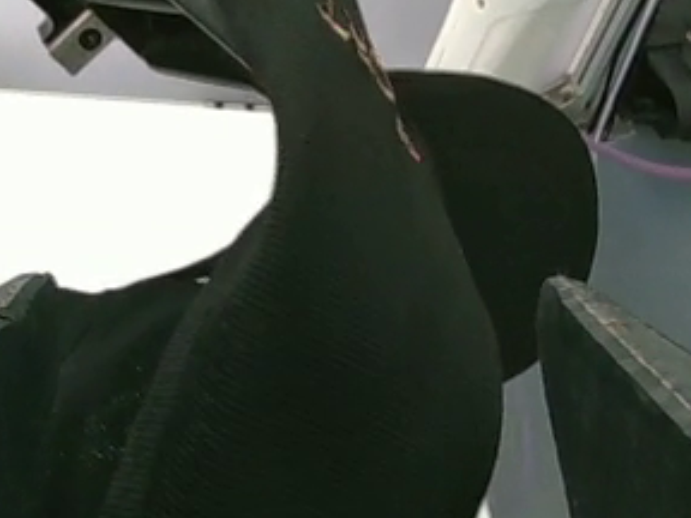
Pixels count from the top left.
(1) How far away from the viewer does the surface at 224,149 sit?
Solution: 846 millimetres
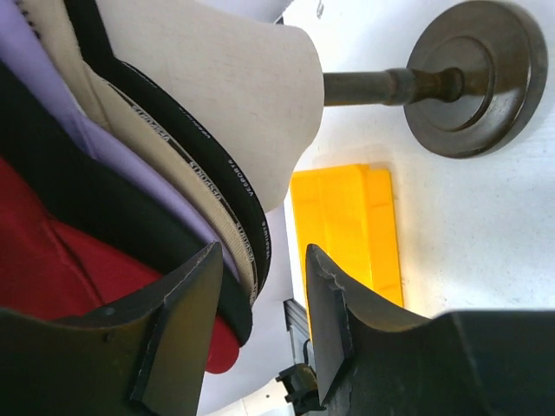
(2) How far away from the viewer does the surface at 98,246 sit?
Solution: 153 millimetres
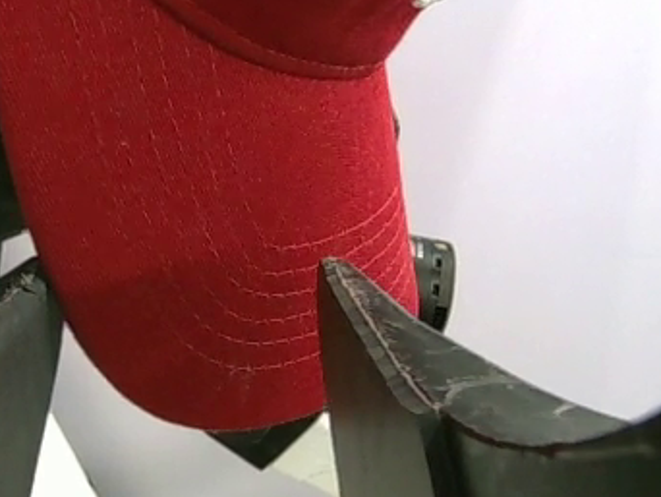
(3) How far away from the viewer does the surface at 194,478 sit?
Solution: 873 millimetres
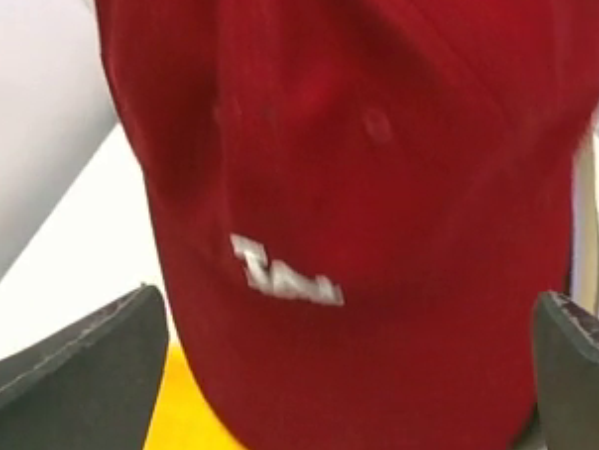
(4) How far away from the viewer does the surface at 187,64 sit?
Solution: 236 millimetres
